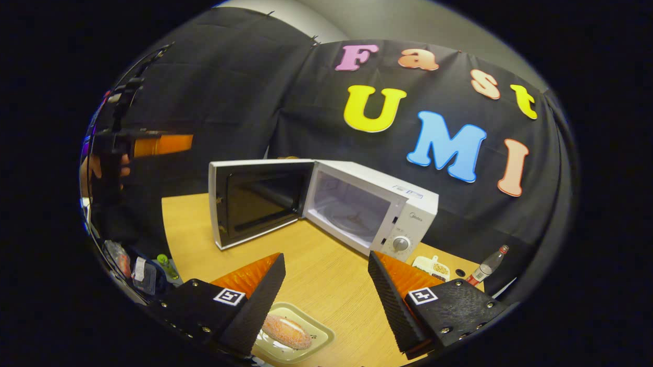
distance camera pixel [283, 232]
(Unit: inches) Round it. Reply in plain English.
Pixel [283, 232] appears at a camera distance of 20 in.
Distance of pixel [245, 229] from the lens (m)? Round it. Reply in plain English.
Relative to the camera, pixel [245, 229] sits at a depth of 0.39 m.
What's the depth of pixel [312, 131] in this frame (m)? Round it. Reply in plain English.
Looking through the camera, pixel [312, 131] is about 0.98 m away.
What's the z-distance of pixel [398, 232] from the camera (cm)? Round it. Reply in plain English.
Relative to the camera, pixel [398, 232] sits at a depth of 36 cm.
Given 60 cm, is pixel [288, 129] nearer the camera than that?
No
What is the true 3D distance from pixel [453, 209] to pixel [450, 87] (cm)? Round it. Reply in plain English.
Going straight from pixel [453, 209] to pixel [450, 87] covers 73 cm.
